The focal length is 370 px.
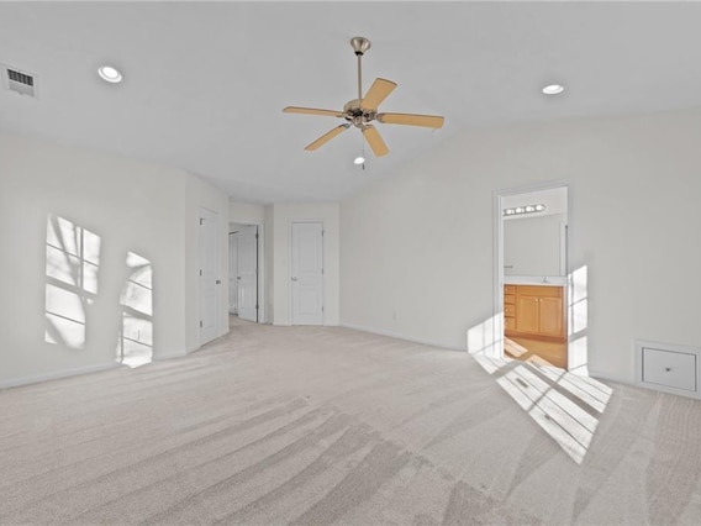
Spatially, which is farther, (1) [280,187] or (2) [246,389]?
(1) [280,187]

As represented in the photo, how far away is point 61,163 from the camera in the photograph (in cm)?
371

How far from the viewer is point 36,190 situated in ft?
11.6

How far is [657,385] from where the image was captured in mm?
3519

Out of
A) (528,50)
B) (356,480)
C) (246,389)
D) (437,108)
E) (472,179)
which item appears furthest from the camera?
(472,179)

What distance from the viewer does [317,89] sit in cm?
345

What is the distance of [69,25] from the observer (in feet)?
7.95

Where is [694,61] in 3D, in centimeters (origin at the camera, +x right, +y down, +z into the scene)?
(252, -148, 283)

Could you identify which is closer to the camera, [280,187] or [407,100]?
[407,100]

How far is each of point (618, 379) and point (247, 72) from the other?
452 cm

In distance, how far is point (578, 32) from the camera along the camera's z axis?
2.63m

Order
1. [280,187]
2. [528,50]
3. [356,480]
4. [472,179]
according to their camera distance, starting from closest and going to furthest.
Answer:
[356,480] → [528,50] → [472,179] → [280,187]

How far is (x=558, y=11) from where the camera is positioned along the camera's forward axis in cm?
246

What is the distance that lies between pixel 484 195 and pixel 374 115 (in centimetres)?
255

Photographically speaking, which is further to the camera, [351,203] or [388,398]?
[351,203]

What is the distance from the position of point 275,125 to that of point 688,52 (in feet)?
11.5

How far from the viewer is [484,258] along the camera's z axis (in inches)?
188

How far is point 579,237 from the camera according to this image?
156 inches

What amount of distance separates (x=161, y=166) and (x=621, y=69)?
476 cm

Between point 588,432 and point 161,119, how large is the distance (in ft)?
14.9

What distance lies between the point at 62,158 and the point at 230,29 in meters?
2.49

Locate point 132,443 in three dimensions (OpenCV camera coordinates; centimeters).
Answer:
(-143, 119, 234)

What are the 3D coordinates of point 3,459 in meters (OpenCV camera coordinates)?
(-2.10, 1.19, 2.12)
